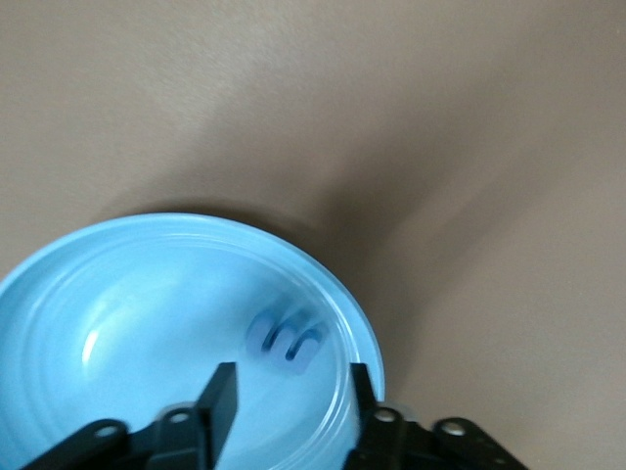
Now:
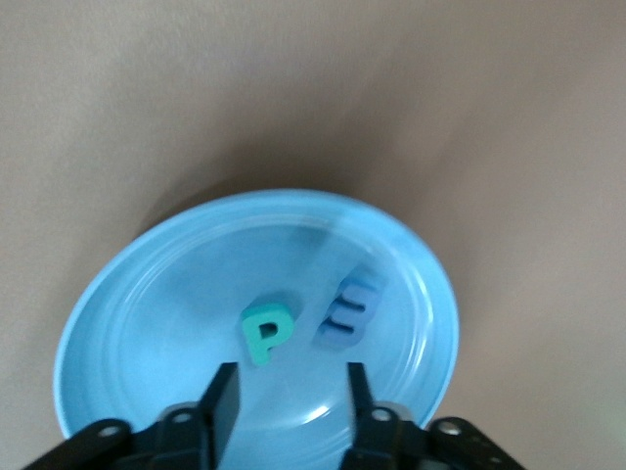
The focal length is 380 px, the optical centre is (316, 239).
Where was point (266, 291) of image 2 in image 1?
[196, 312]
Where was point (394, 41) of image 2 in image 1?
[353, 95]
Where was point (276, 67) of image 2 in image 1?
[234, 102]
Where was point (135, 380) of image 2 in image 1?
[57, 374]
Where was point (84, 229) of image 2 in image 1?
[36, 221]
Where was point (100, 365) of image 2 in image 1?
[23, 352]
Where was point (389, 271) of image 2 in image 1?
[321, 316]
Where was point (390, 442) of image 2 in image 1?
on the gripper
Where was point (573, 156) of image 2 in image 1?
[539, 234]
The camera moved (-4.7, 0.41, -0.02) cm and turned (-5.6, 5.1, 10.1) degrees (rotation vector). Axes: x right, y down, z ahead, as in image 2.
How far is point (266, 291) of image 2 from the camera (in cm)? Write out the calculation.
Match in image 1: (196, 312)
Lens distortion: small
Corrected for the turn = (196, 312) rotated by (5.6, -5.1, -10.1) degrees = (172, 299)
Parallax in x = 172 - 266 = -94 px
Pixels from centre = 172 - 316 = -144 px
Depth = (focal length * move right - pixels from centre * move ahead) / parallax = (380 * (-4.7) - (-144) * (-0.02)) / (-94) = (-1786 - 2.88) / (-94) = -1788.88 / (-94) = 19.0 cm
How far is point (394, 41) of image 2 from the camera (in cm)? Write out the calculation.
Match in image 1: (353, 95)
Lens distortion: small
Corrected for the turn = (353, 95) rotated by (5.6, -5.1, -10.1) degrees = (290, 50)
Parallax in x = 290 - 394 = -104 px
Pixels from centre = 290 - 316 = -26 px
Depth = (focal length * move right - pixels from centre * move ahead) / parallax = (380 * (-4.7) - (-26) * (-0.02)) / (-104) = (-1786 - 0.52) / (-104) = -1786.52 / (-104) = 17.2 cm
